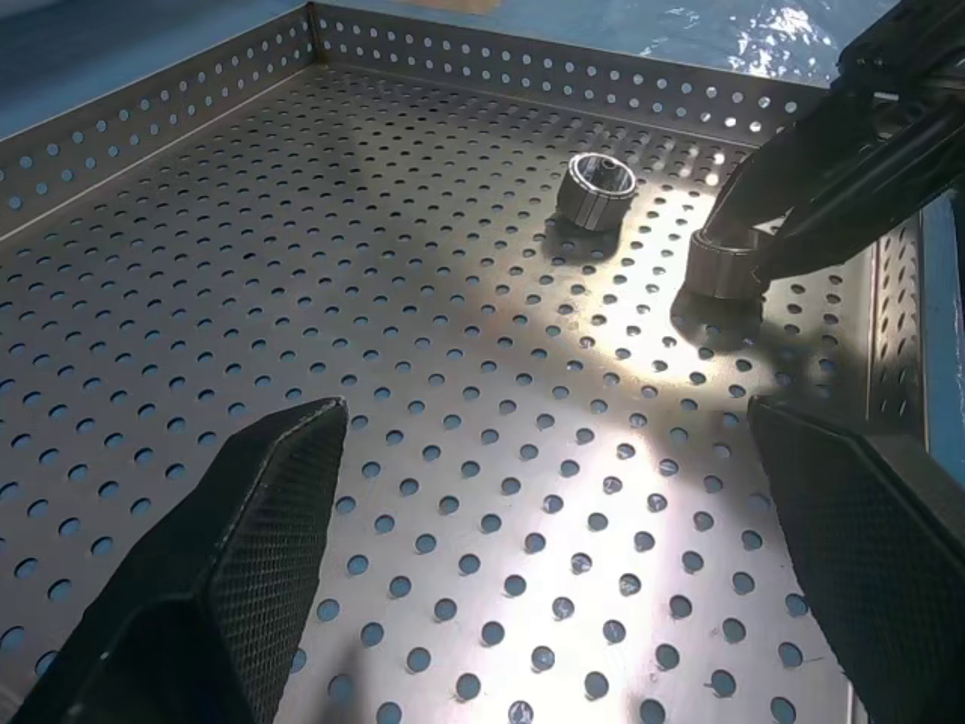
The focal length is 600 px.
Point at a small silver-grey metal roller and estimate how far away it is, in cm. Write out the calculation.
Pixel: (597, 189)
Endpoints: (584, 229), (609, 157)
Size in pixels = sqrt((609 - 584)**2 + (229 - 157)**2) = 76 px
Actual size ~ 3.6 cm
Distance from the camera = focal length * actual size / size in pixels = 600 * 3.6 / 76 = 28.4 cm
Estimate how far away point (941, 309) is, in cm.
19.1
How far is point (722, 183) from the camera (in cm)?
31.3
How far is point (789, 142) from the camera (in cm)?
24.4
